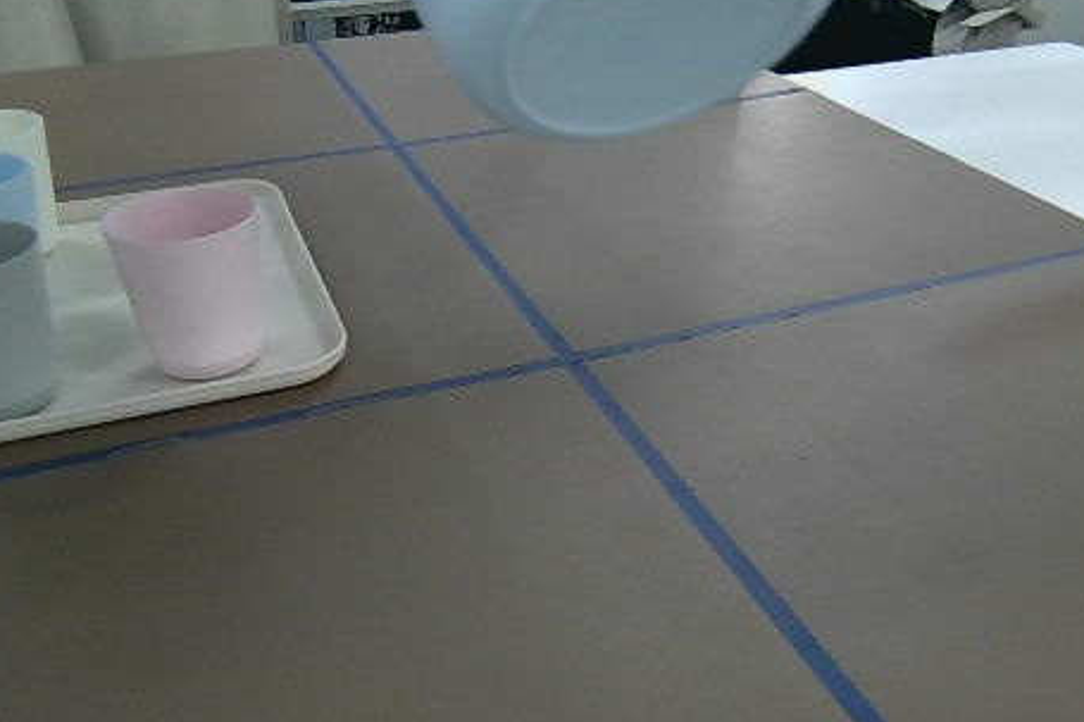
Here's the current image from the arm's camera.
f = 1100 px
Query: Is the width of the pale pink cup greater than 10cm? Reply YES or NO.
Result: NO
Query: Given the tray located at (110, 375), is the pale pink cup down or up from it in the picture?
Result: up
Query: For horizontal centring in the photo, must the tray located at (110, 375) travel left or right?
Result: right
